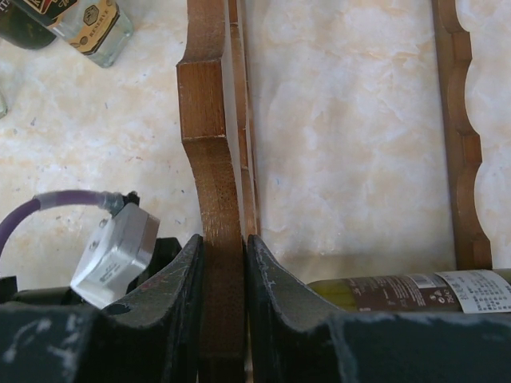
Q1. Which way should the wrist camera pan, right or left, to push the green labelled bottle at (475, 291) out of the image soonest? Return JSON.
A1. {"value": "left"}

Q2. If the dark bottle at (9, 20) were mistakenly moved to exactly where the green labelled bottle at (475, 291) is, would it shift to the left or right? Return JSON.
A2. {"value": "right"}

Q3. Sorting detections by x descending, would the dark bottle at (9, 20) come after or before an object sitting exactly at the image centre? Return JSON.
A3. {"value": "after"}

